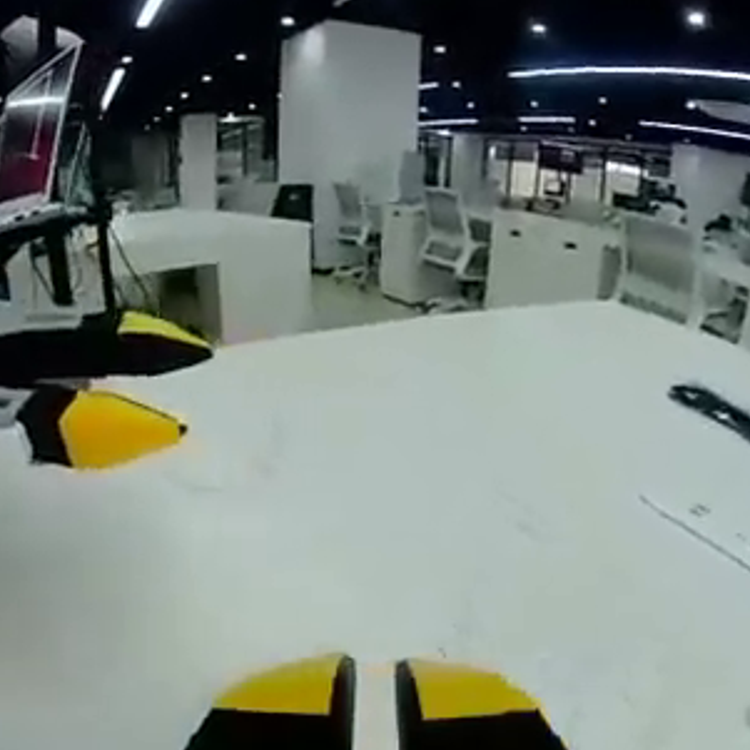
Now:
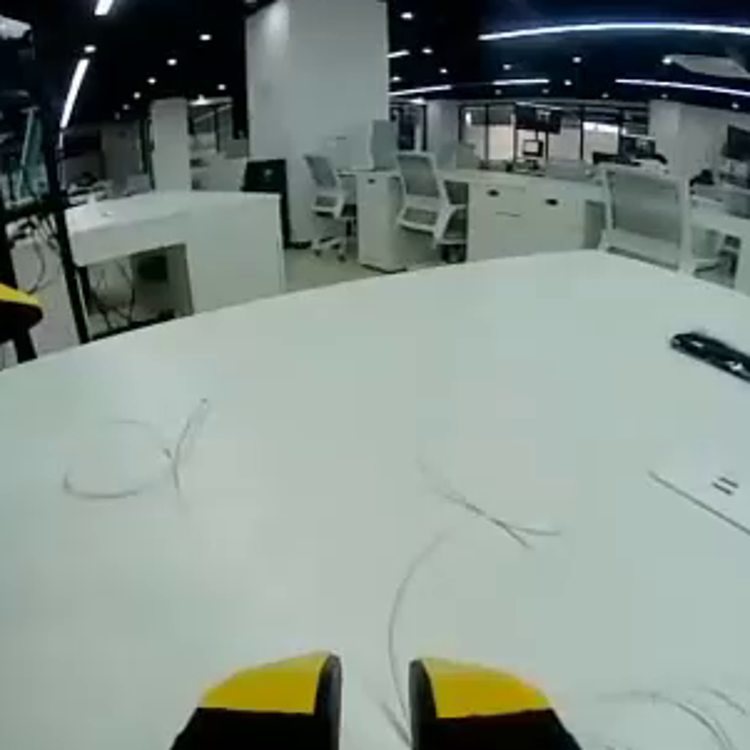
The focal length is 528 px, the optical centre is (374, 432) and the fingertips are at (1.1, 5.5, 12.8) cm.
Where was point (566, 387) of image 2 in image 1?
[579, 428]
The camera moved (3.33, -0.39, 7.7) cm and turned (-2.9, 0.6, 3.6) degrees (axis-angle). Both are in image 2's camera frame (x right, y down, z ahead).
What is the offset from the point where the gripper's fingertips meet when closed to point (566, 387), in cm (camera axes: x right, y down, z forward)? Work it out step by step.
In image 1: (579, 428)
Lens distortion: small
Corrected for the turn = (579, 428) rotated by (2.9, -0.6, -3.6) degrees = (572, 389)
Shift in x = 572 − 566 = 6 px, too small to triangulate
Depth by eye ≈ 35.0 cm
Right of the camera ≈ 13.4 cm
Down from the camera ≈ -3.1 cm
Offset = (right, down, depth) − fingertips = (13.4, -3.1, 35.0) − (1.1, 5.5, 12.8) = (12.3, -8.6, 22.2) cm
Between the fingers? no
